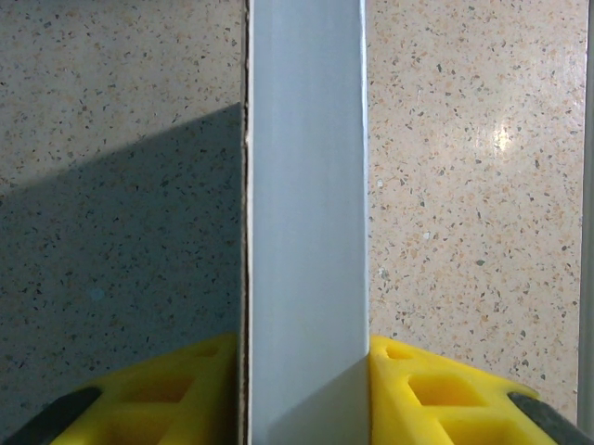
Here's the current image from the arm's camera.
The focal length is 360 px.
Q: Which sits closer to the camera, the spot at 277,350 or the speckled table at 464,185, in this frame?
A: Closer: the spot at 277,350
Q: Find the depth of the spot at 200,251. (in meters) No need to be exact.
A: Depth: 0.21 meters.
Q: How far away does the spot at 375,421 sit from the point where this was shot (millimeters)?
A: I'd say 71 millimeters.
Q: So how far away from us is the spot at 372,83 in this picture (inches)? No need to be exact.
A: Around 9 inches.
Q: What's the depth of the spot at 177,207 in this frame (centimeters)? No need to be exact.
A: Maybe 21 centimeters.
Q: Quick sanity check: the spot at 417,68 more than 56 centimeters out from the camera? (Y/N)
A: N
